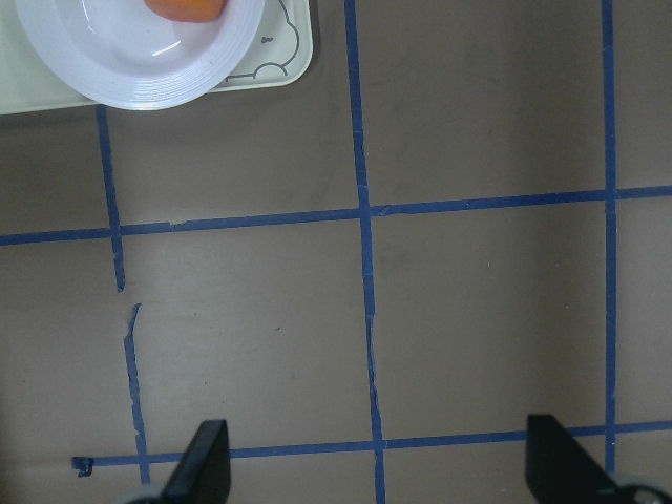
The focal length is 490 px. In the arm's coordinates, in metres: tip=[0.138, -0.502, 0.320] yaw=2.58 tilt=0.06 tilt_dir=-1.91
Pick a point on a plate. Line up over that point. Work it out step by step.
Plate: at (129, 58)
Going straight down, the gripper lands at: (356, 292)
Gap right in the picture ≈ -0.208 m
Gap up in the picture ≈ 0.229 m
Picture right, in the arm's axes = (cos(yaw), sin(yaw)) = (cos(2.58), sin(2.58)) = (-0.846, 0.533)
Picture up, in the arm's axes = (-sin(yaw), cos(yaw)) = (-0.533, -0.846)
Move = gap right * picture right + gap up * picture up = -0.208 * (-0.846, 0.533) + 0.229 * (-0.533, -0.846) = (0.054, -0.305) m
Goal = tip + move = (0.138, -0.502) + (0.054, -0.305) = (0.192, -0.807) m
Distance to move = sqrt(0.054^2 + (-0.305)^2) = 0.310 m
Already lined up (within 0.02 m)? 0.310 >= 0.02, so no
